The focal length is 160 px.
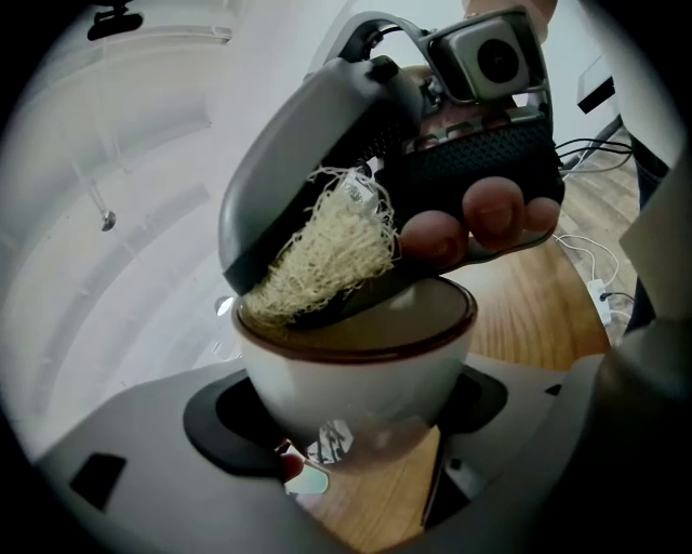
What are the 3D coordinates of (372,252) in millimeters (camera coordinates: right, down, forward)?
(8, -7, 56)

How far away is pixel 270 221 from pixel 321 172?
0.022m

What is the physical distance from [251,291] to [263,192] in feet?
0.117

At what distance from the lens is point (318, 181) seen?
0.155 feet

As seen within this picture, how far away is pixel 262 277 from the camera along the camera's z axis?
56 millimetres

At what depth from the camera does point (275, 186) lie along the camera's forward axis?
44 millimetres

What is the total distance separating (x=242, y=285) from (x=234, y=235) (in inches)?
0.75

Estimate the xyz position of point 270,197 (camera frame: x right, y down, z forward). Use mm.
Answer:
(-24, -23, 45)

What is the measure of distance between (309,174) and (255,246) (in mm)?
28

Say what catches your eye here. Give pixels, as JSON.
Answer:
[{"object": "white cup", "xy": [356, 372]}]

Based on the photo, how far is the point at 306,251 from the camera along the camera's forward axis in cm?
5.2

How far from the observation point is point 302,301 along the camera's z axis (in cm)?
5.6

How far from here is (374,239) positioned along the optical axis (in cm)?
5.4

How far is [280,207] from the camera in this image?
46mm

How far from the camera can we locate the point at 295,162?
4.3 centimetres
